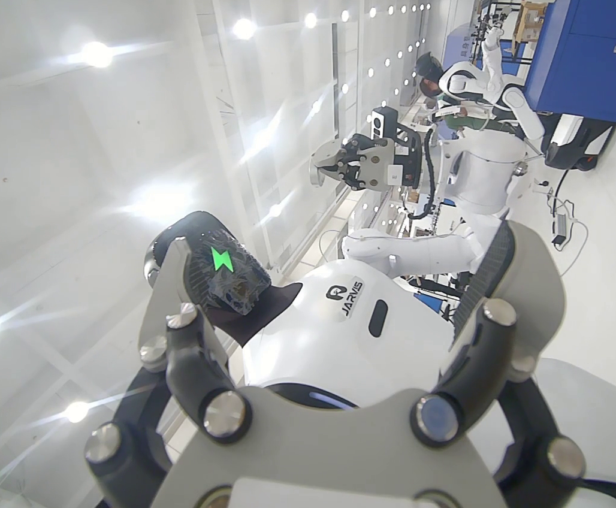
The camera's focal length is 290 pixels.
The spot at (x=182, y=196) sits 152 in from the camera.
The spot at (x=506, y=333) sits 3 in from the camera.
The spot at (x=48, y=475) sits 131 in from the camera.
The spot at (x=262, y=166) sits 189 in from the camera.
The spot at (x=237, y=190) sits 177 in from the camera.
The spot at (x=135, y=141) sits 127 in from the camera.
